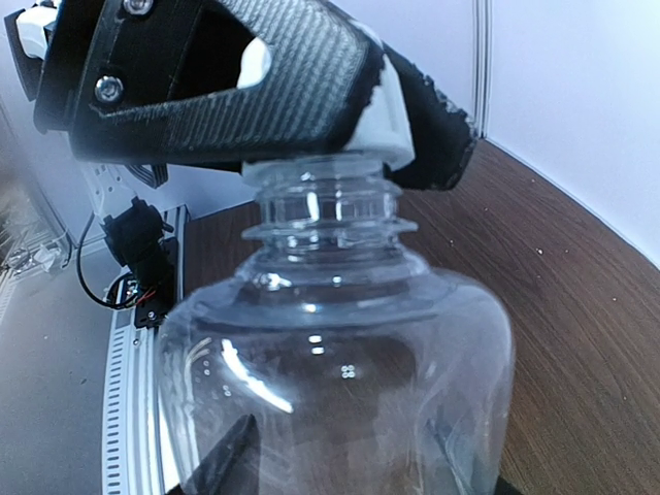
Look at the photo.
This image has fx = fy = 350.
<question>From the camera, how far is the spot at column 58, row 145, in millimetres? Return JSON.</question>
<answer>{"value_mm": 509}</answer>
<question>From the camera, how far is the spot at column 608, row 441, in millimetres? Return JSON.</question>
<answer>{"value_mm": 248}</answer>
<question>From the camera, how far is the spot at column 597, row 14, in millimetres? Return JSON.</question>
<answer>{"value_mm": 374}</answer>
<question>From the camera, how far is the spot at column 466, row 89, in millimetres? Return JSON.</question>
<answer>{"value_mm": 747}</answer>
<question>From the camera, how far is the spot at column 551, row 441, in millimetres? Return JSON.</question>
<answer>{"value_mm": 270}</answer>
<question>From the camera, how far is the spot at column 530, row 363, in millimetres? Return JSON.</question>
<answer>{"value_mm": 343}</answer>
